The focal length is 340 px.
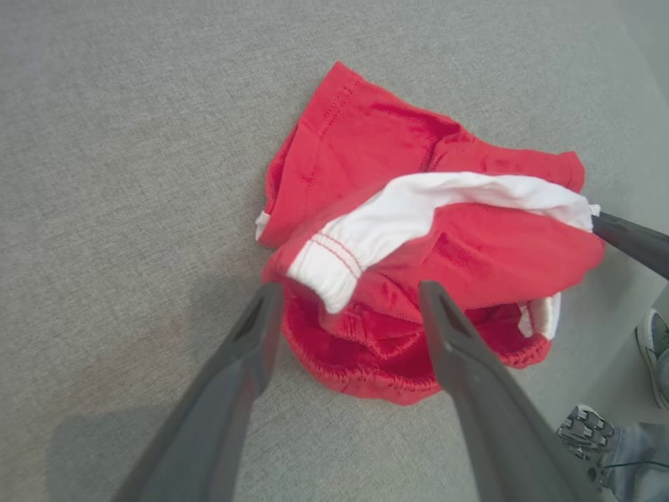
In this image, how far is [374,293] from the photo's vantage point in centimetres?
15.1

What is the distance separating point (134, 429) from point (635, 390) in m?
1.045

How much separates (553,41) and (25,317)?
0.498m

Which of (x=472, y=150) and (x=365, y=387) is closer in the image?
(x=365, y=387)

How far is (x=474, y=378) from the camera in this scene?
6.8cm

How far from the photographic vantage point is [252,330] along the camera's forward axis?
0.277ft

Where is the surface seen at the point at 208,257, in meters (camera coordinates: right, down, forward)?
(-0.064, 0.003, 0.176)

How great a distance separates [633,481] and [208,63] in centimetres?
88.4

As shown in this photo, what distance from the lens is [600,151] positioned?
0.346 metres

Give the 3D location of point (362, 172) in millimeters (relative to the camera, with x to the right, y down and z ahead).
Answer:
(17, -48, 211)

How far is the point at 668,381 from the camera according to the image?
0.698 meters

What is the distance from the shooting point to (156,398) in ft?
0.513

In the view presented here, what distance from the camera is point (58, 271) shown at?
0.154 metres

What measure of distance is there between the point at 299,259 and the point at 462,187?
0.087 metres

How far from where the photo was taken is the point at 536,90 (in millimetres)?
322

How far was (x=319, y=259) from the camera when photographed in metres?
0.110

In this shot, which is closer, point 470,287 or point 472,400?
point 472,400

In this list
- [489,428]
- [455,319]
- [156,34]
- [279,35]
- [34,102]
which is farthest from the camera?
[279,35]

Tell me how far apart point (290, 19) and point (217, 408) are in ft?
0.803

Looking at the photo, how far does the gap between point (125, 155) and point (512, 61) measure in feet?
1.104

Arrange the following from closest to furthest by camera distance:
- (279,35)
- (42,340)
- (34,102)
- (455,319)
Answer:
1. (455,319)
2. (42,340)
3. (34,102)
4. (279,35)

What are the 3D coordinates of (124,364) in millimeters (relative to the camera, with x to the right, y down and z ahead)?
(-94, 51, 155)

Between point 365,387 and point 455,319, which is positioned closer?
point 455,319
